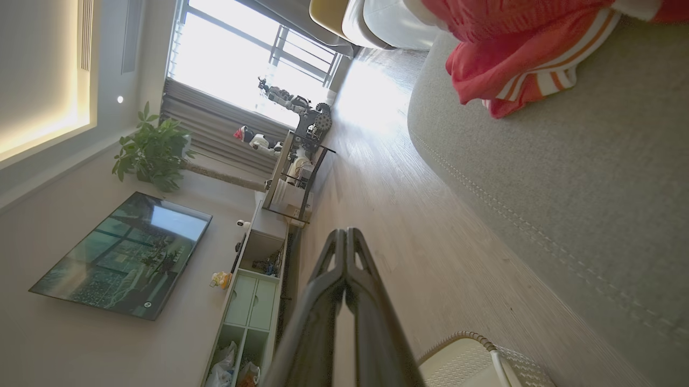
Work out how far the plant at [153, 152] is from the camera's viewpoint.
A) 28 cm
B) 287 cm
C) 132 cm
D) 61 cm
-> B
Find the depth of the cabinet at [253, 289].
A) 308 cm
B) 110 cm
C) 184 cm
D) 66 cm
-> C
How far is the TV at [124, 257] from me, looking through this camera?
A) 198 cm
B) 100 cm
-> A
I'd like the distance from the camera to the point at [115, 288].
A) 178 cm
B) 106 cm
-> A
